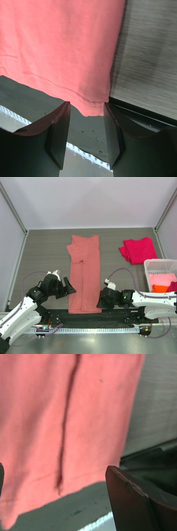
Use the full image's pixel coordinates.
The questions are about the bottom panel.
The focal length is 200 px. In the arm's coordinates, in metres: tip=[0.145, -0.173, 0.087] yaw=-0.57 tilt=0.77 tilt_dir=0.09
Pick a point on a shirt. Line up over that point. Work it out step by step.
Shirt: pixel (60, 396)
Where the gripper would land: (12, 436)
Offset right in the image ≈ 0.062 m
Offset up in the image ≈ 0.033 m
Image right, in the arm's axes = (cos(yaw), sin(yaw)) = (cos(-0.57), sin(-0.57)) = (0.842, -0.540)
Image up, in the arm's axes = (-sin(yaw), cos(yaw)) = (0.540, 0.842)
Move = offset right · image right + offset up · image up = 0.062 · (0.842, -0.540) + 0.033 · (0.540, 0.842) = (0.070, -0.006) m
New position = tip + move = (0.145, -0.173) + (0.070, -0.006) = (0.215, -0.179) m
Length of the move = √(0.070² + (-0.006)²) = 0.070 m
Lined up before moving (within 0.02 m)? 0.070 ≥ 0.02, so no
